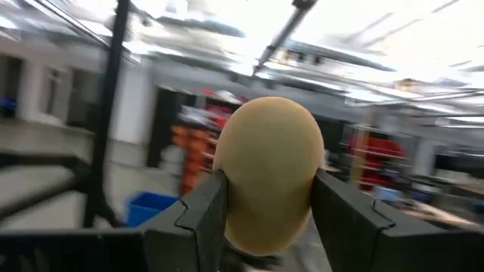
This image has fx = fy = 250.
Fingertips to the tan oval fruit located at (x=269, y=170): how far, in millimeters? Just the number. 15
